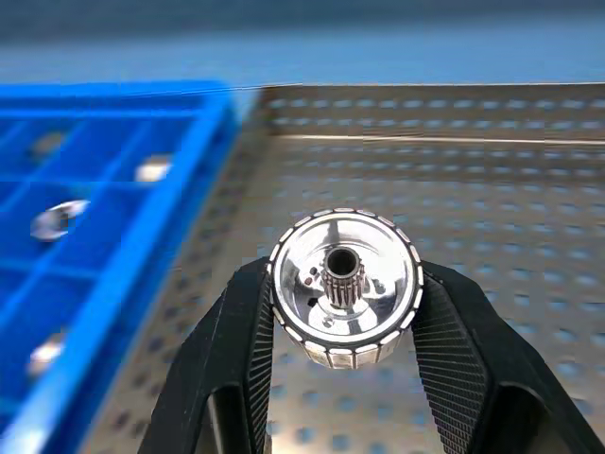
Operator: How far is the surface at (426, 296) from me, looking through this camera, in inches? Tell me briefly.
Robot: The z-distance from the camera to the surface at (426, 296) is 3.3 in.
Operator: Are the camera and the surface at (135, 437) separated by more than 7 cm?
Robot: Yes.
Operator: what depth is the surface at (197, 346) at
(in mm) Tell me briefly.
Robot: The surface at (197, 346) is at a depth of 66 mm.
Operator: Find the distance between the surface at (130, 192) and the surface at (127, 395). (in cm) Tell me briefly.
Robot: The distance separating the surface at (130, 192) and the surface at (127, 395) is roughly 12.3 cm.
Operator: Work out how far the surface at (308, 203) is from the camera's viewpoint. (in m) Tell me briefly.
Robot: The surface at (308, 203) lies at roughly 0.246 m from the camera.
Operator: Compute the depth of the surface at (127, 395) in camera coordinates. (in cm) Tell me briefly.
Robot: The surface at (127, 395) appears at a camera distance of 14.6 cm.
